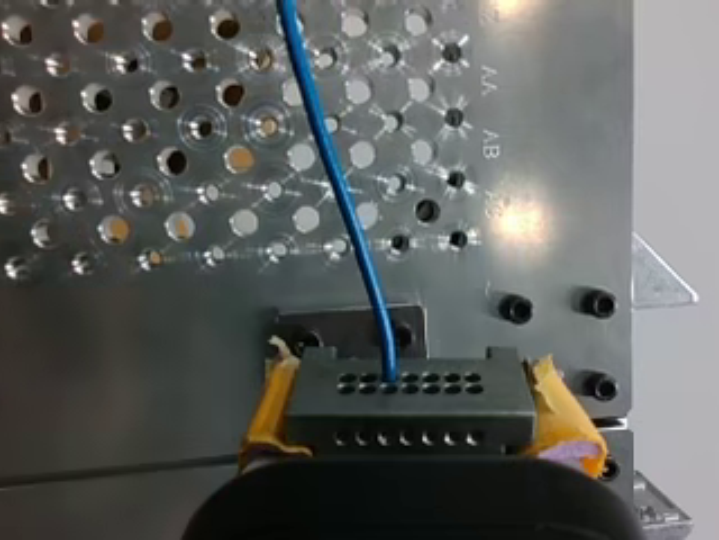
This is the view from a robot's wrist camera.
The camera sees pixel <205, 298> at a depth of twenty-two centimetres.
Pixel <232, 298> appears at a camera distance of twenty-two centimetres.
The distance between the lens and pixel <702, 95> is twenty-five centimetres.
